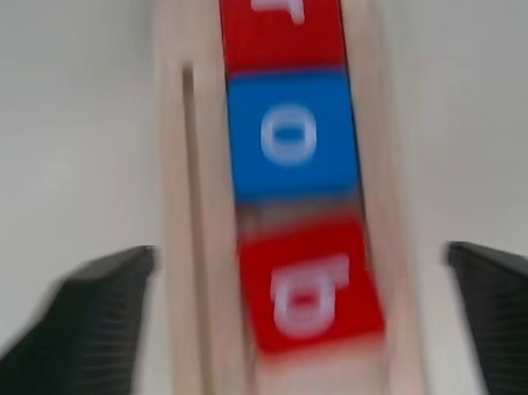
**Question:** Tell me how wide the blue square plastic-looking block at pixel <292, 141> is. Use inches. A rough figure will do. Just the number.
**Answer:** 1

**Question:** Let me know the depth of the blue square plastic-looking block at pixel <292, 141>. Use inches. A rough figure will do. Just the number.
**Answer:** 5

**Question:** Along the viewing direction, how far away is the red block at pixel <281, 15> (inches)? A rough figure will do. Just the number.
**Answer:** 5

